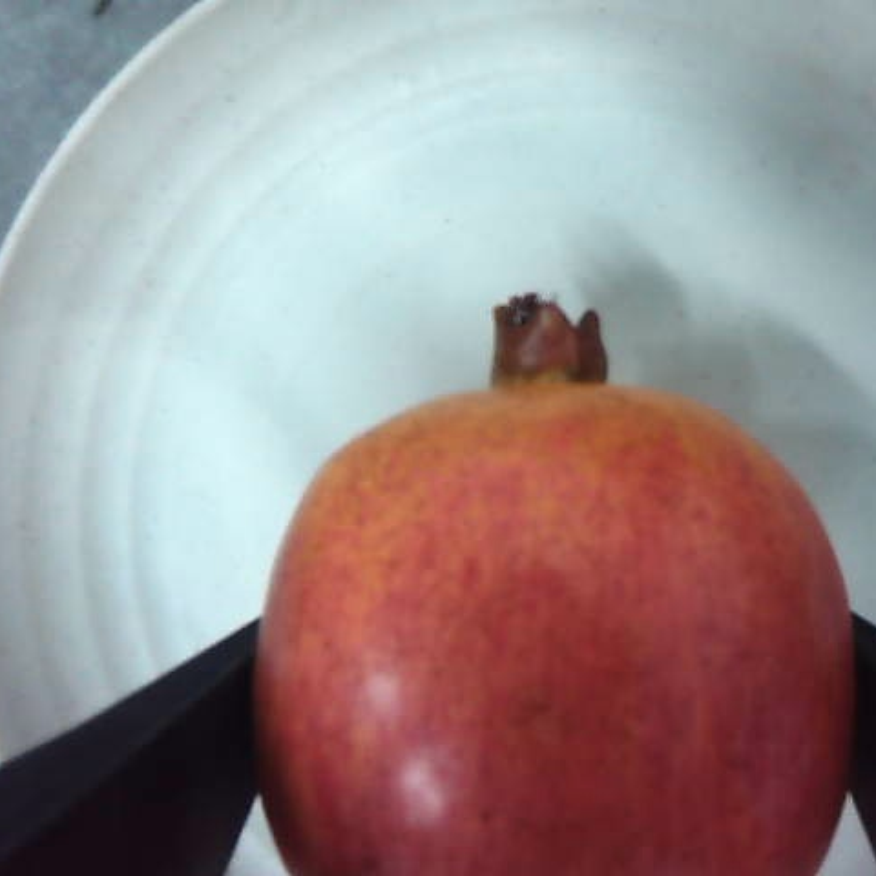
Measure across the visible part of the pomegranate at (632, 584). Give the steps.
True span ≈ 6.4 cm
Endpoints: (271, 584), (842, 584)
Span in the image = 842 - 271 = 571 px
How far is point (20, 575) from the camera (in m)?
0.14
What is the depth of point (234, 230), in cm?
15.1
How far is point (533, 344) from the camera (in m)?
0.10
